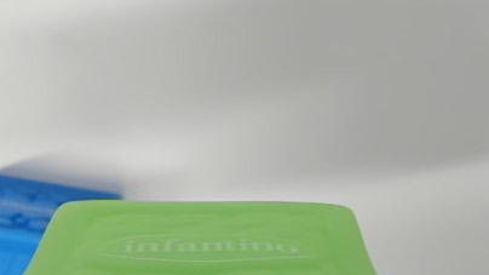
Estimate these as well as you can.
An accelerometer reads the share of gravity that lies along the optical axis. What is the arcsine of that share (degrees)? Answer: 77
